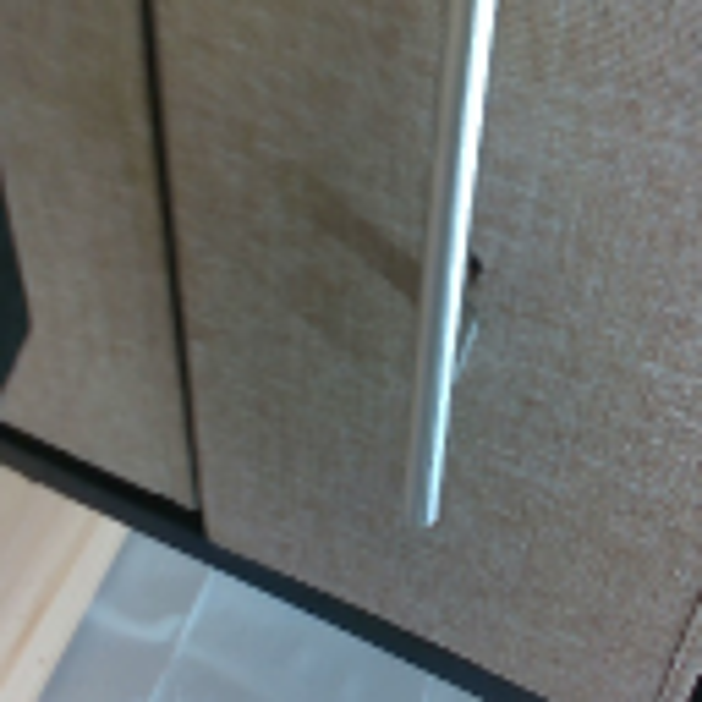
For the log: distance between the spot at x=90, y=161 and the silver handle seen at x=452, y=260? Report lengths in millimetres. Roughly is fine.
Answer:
In the real scene, the spot at x=90, y=161 and the silver handle seen at x=452, y=260 are separated by 150 millimetres, point to point.
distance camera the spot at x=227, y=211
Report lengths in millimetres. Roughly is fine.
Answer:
Relative to the camera, the spot at x=227, y=211 sits at a depth of 230 millimetres.
